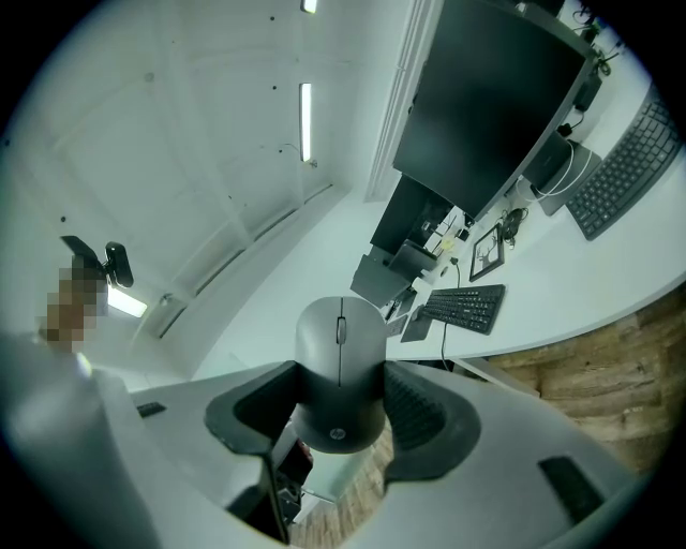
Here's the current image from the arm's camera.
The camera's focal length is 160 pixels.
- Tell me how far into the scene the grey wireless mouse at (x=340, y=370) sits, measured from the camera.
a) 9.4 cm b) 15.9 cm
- a
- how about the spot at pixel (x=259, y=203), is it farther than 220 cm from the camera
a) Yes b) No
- a
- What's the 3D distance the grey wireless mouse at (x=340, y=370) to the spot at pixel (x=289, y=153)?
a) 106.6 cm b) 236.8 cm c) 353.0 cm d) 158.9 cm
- c
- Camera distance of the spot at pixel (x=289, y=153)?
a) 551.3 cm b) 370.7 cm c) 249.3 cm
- c
